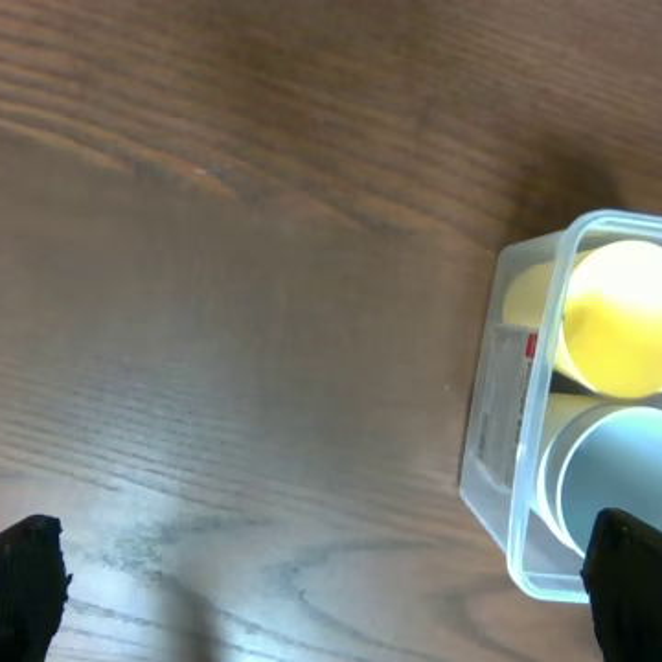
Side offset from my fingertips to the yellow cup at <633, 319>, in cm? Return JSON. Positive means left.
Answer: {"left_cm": -16.9}
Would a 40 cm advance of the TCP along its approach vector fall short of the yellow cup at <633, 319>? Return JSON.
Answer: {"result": false}
